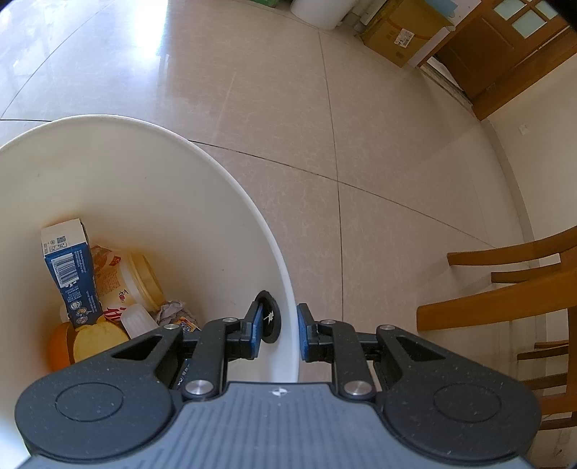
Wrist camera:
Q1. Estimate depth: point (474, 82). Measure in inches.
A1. 49.7 in.

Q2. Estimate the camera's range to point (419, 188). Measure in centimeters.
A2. 67.1 cm.

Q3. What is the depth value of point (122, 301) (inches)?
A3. 10.1 in.

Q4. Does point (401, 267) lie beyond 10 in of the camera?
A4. Yep.

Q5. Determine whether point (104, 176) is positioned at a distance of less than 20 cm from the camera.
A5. Yep.

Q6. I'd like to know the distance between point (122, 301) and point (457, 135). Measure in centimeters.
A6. 139.5 cm.

